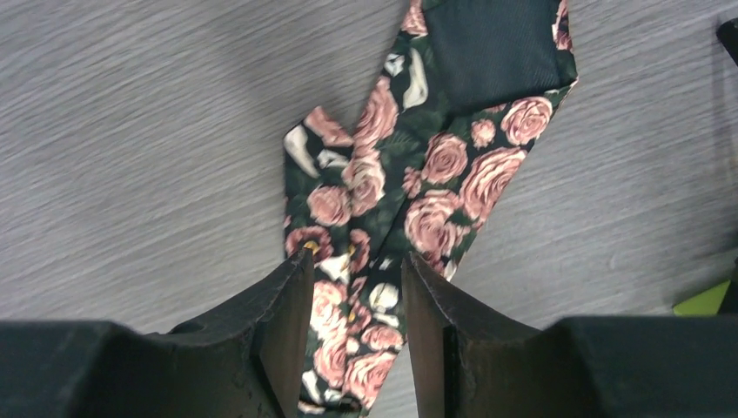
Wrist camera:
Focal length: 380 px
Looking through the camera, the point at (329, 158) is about 18 centimetres away.
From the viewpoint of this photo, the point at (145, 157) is 18 centimetres away.
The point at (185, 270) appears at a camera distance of 20 centimetres.
